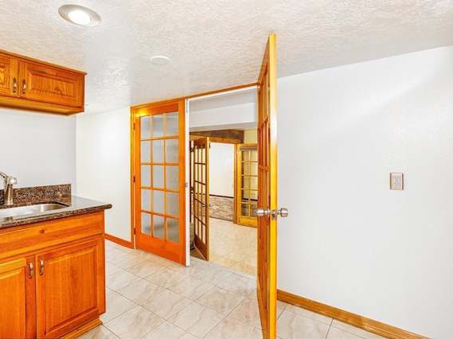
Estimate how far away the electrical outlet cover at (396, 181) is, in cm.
180.6
